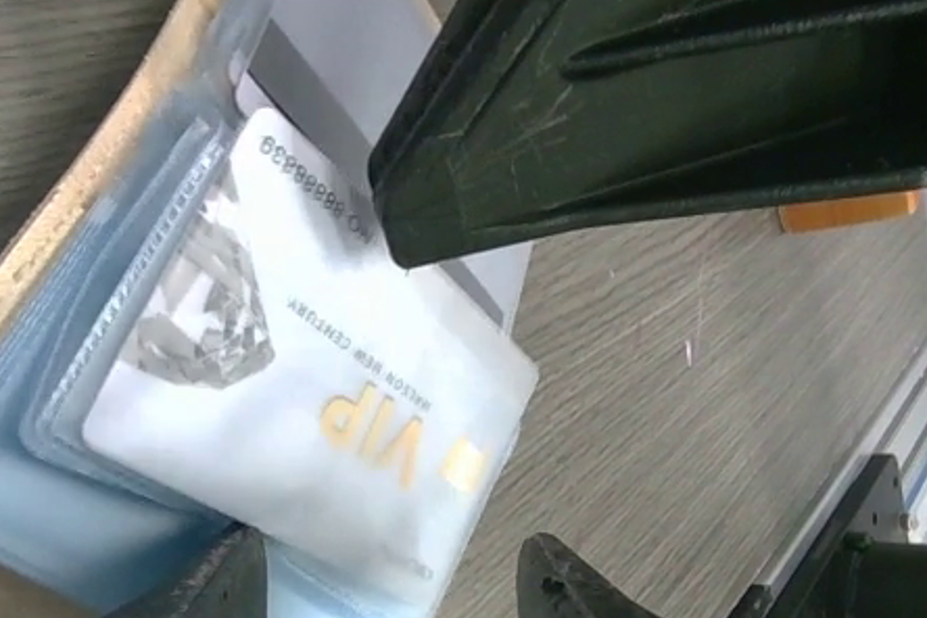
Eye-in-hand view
How far is it from the fingertips to the whitish card marked VIP @ column 333, row 395 in cm? No need to be exact. Don't use digits.
Answer:
Three centimetres.
